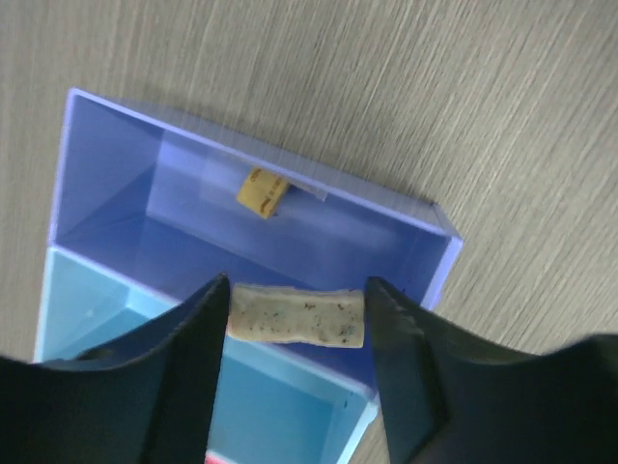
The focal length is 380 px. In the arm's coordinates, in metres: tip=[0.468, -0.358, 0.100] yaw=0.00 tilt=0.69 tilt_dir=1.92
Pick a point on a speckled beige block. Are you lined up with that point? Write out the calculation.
Speckled beige block: at (290, 315)
Spot straight below the gripper: (301, 280)
Error right in the picture ~ -0.002 m
Error up in the picture ~ -0.011 m
Picture right, in the arm's axes = (cos(yaw), sin(yaw)) = (cos(0.00), sin(0.00)) = (1.000, 0.000)
Picture up, in the arm's axes = (-sin(yaw), cos(yaw)) = (0.000, 1.000)
Move = error right * picture right + error up * picture up = -0.002 * (1.000, 0.000) + (-0.011) * (0.000, 1.000) = (-0.002, -0.011) m
Goal = tip + move = (0.468, -0.358) + (-0.002, -0.011) = (0.466, -0.369) m
Distance to move = sqrt((-0.002)**2 + (-0.011)**2) = 0.011 m
Lined up (within 0.02 m)? 0.011 < 0.02, so yes
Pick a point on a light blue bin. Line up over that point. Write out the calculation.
Light blue bin: at (280, 411)
Spot straight below the gripper: (301, 280)
Error right in the picture ~ -0.028 m
Error up in the picture ~ -0.105 m
Picture right, in the arm's axes = (cos(yaw), sin(yaw)) = (cos(0.00), sin(0.00)) = (1.000, 0.000)
Picture up, in the arm's axes = (-sin(yaw), cos(yaw)) = (0.000, 1.000)
Move = error right * picture right + error up * picture up = -0.028 * (1.000, 0.000) + (-0.105) * (0.000, 1.000) = (-0.028, -0.105) m
Goal = tip + move = (0.468, -0.358) + (-0.028, -0.105) = (0.440, -0.463) m
Distance to move = sqrt((-0.028)**2 + (-0.105)**2) = 0.109 m
Lined up already (within 0.02 m)? 0.109 >= 0.02, so no
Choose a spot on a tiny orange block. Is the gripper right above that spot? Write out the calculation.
Tiny orange block: at (263, 191)
Spot straight below the gripper: (301, 280)
Error right in the picture ~ -0.037 m
Error up in the picture ~ 0.026 m
Picture right, in the arm's axes = (cos(yaw), sin(yaw)) = (cos(0.00), sin(0.00)) = (1.000, 0.000)
Picture up, in the arm's axes = (-sin(yaw), cos(yaw)) = (0.000, 1.000)
Move = error right * picture right + error up * picture up = -0.037 * (1.000, 0.000) + 0.026 * (0.000, 1.000) = (-0.037, 0.026) m
Goal = tip + move = (0.468, -0.358) + (-0.037, 0.026) = (0.431, -0.332) m
Distance to move = sqrt((-0.037)**2 + 0.026**2) = 0.045 m
Lined up (within 0.02 m)? 0.045 >= 0.02, so no
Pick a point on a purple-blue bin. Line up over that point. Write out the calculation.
Purple-blue bin: at (101, 169)
Spot straight below the gripper: (301, 280)
Error right in the picture ~ -0.106 m
Error up in the picture ~ 0.040 m
Picture right, in the arm's axes = (cos(yaw), sin(yaw)) = (cos(0.00), sin(0.00)) = (1.000, 0.000)
Picture up, in the arm's axes = (-sin(yaw), cos(yaw)) = (0.000, 1.000)
Move = error right * picture right + error up * picture up = -0.106 * (1.000, 0.000) + 0.040 * (0.000, 1.000) = (-0.106, 0.040) m
Goal = tip + move = (0.468, -0.358) + (-0.106, 0.040) = (0.362, -0.318) m
Distance to move = sqrt((-0.106)**2 + 0.040**2) = 0.113 m
Lined up already (within 0.02 m)? 0.113 >= 0.02, so no
